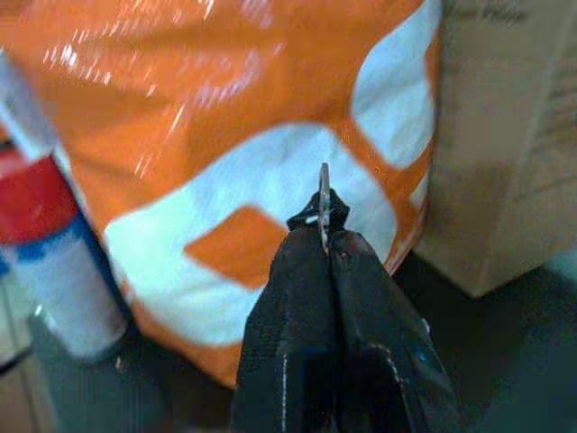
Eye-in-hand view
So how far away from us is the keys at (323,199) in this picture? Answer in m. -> 0.096 m from the camera.
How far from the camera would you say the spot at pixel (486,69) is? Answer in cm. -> 28.4 cm from the camera.
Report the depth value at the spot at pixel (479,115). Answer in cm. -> Depth: 30.1 cm.
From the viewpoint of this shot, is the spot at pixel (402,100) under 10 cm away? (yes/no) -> No
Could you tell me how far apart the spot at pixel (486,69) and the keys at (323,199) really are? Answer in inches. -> Roughly 10.3 in in a straight line.
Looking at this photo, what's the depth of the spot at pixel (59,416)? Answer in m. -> Depth: 0.340 m.
